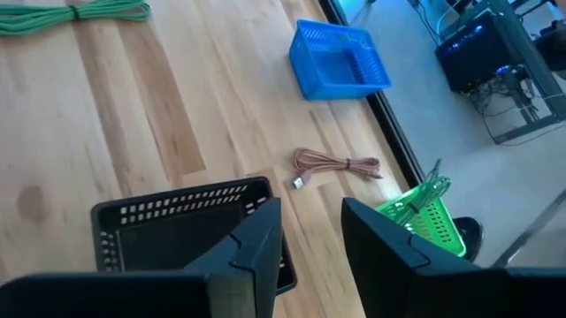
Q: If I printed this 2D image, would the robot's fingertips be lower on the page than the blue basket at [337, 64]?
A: Yes.
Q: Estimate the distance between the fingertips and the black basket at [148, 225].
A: 22.9 centimeters.
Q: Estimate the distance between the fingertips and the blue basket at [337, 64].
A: 43.8 centimeters.
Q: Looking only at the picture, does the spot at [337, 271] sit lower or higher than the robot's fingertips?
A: Lower.
